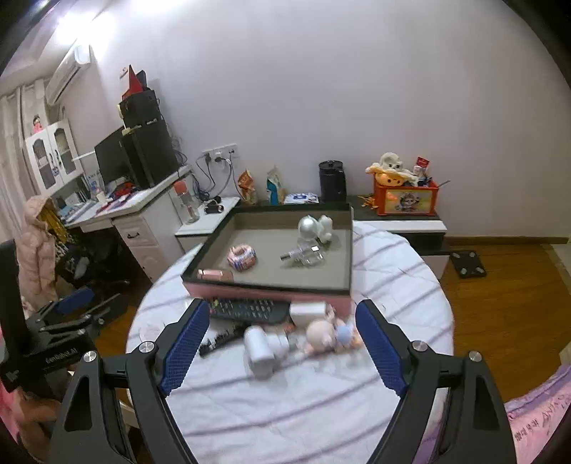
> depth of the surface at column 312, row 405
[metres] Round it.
about 0.20 m
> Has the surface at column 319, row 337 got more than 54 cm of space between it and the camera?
no
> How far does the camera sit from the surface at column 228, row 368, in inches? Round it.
about 10 in
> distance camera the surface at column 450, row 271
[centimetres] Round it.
about 109 cm
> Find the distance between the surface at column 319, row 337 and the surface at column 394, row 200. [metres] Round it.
about 0.93 m
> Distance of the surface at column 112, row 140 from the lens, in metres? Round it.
about 1.11 m
